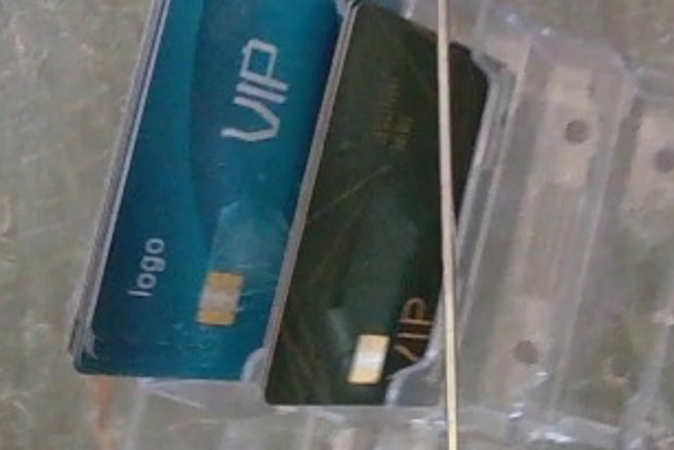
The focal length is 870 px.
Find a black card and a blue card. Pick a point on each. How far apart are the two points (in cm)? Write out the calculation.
Black card: at (375, 217), depth ≈ 18.9 cm
Blue card: at (197, 186), depth ≈ 17.2 cm
Offset in the image plane ≈ 3.4 cm
Depth offset = 18.9 − 17.2 = 1.7 cm
Total distance = √(offset in the image plane² + depth offset²) = √(3.4² + 1.7²) = 3.8 cm
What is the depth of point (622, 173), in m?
0.26
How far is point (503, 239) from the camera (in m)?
0.26
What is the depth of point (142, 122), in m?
0.16
